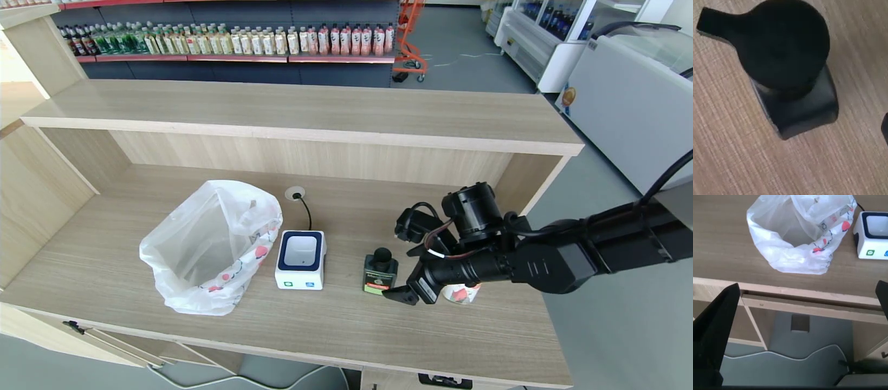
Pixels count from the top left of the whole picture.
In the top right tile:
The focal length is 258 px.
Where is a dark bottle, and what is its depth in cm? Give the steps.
Location: (789, 63)
Opposite edges: (750, 78), (824, 20)
Size in the image = √((824 - 750)² + (78 - 20)²) = 94 px
Actual size ≈ 3.1 cm
Distance = focal length × actual size / size in the image = 258 × 3.1 / 94 = 8.5 cm
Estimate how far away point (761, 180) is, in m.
0.228
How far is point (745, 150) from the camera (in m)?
0.229
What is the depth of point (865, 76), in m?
0.217
